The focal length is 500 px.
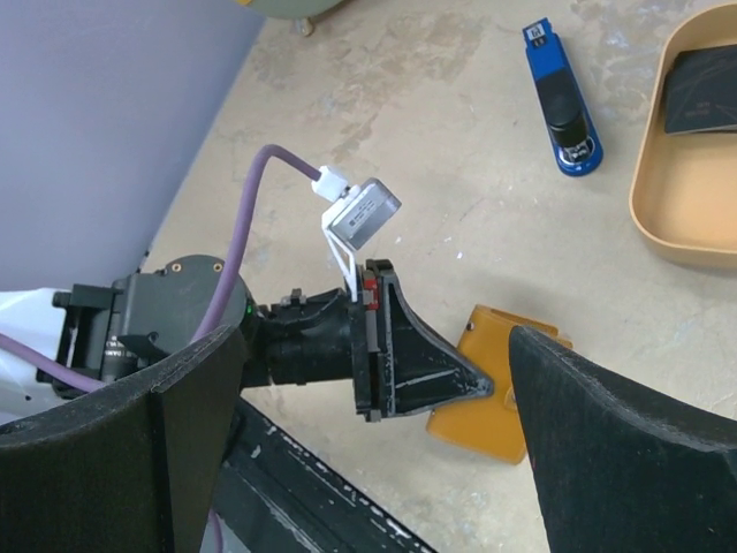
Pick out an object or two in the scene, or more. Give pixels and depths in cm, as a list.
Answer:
- oval tray (730, 220): 34.3 cm

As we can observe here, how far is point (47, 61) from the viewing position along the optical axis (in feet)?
2.096

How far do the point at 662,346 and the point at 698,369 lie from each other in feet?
0.085

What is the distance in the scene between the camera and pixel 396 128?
548mm

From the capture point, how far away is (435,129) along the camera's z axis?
0.517 metres

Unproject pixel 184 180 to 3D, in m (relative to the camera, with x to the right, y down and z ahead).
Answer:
(-0.275, -0.144, 0.757)

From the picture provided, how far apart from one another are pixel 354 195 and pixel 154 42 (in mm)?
586

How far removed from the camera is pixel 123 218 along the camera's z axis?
0.769 m

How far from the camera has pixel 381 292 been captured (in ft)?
1.036

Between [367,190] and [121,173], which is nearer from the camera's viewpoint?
[367,190]

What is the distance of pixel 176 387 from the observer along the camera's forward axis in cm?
10.2

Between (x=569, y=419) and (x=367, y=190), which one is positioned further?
(x=367, y=190)

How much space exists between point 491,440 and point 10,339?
31.8 cm

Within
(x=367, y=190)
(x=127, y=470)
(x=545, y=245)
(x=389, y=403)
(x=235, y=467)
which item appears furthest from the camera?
(x=235, y=467)

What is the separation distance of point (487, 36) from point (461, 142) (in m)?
0.123

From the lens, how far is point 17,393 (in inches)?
11.69

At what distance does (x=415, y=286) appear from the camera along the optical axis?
0.474m

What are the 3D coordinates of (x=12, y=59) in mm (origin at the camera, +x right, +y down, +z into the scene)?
(-431, -263, 613)
